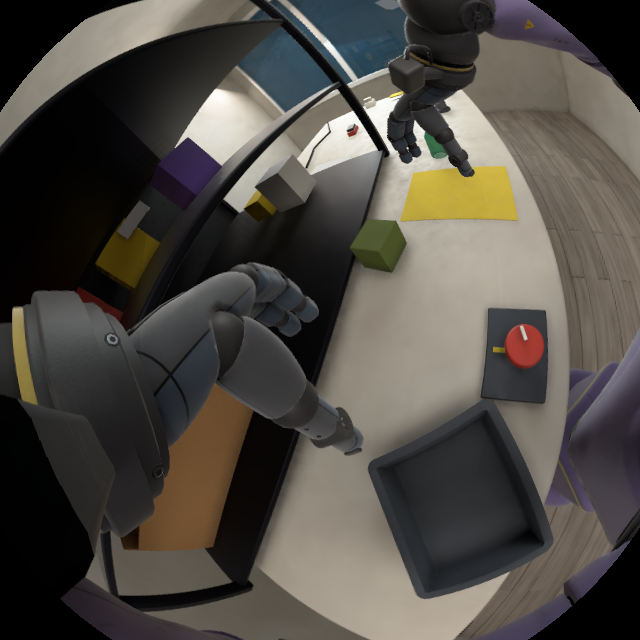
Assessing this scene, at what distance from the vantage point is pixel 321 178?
33.32 inches

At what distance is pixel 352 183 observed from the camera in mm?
681

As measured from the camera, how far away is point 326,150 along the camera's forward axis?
1135mm

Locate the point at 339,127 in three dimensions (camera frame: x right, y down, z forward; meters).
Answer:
(0.147, -1.448, 1.301)

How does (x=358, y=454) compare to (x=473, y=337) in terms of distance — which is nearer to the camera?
(x=473, y=337)

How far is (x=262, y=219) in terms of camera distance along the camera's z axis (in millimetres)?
950

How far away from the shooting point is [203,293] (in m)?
0.072

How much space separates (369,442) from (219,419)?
30.3 cm

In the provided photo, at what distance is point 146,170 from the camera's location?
0.715m

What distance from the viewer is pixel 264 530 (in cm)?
32.8

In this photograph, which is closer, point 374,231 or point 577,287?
point 374,231

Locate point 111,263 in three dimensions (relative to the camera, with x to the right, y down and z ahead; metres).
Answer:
(-0.777, -0.210, 0.589)

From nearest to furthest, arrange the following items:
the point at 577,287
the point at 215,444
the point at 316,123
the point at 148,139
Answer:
the point at 215,444, the point at 148,139, the point at 577,287, the point at 316,123

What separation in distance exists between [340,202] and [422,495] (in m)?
0.763

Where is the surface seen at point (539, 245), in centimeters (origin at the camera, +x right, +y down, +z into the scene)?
(43.0, -14.6, 28.6)

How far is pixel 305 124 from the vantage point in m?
2.754

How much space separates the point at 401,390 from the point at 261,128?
13.046 ft

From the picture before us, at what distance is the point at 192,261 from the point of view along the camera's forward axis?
1172 mm

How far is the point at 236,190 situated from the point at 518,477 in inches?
129.00

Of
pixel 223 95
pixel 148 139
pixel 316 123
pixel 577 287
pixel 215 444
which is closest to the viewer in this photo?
pixel 215 444

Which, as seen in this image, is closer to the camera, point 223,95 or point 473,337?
point 473,337

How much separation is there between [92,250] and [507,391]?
1.470 metres

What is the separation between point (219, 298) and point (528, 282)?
18.16 inches
